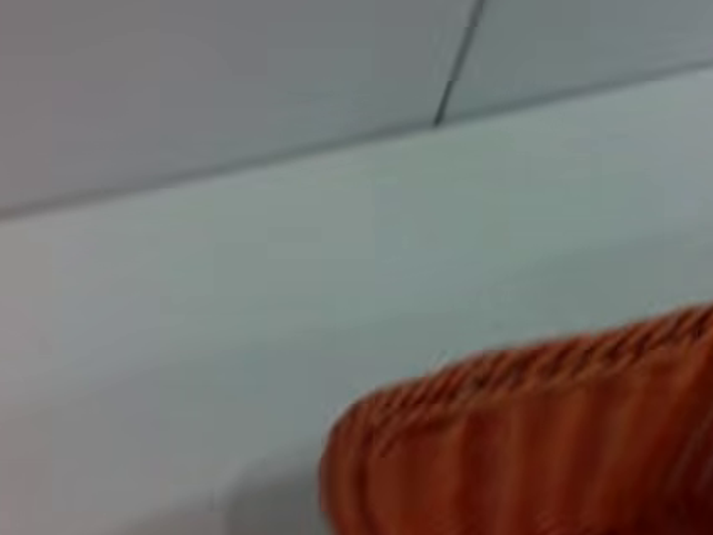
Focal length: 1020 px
Tell me the distance from the viewpoint to the point at <421, 101>. A rough figure will do.
around 510mm
Depth of the point at <580, 91> from the viewer? A rough figure will do.
around 575mm
closer one? the point at <396, 455> / the point at <234, 275>
the point at <396, 455>
What distance separates the point at <264, 350> from the camera? A rough figure will do.
around 410mm
Estimate, in the real 3D scene, the distance from the point at <184, 473> to the point at <421, 101>. A rough figure will do.
around 232mm
How far into the scene is the point at <184, 473>, counting from the camera? A rough figure will do.
around 365mm
Tell me how far it is between the point at <234, 275> and the point at <44, 307>. A rough figure will do.
around 78mm
